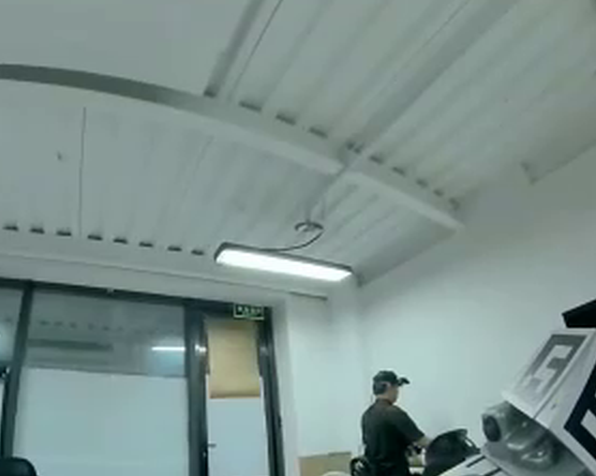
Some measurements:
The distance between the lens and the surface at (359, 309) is 3.92 m.
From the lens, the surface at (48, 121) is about 1.63 m away.
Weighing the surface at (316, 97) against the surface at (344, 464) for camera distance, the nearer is the surface at (316, 97).
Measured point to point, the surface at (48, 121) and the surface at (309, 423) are 3.41 m apart.
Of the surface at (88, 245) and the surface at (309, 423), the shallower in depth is the surface at (88, 245).
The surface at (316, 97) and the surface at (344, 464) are 3.29 m apart.
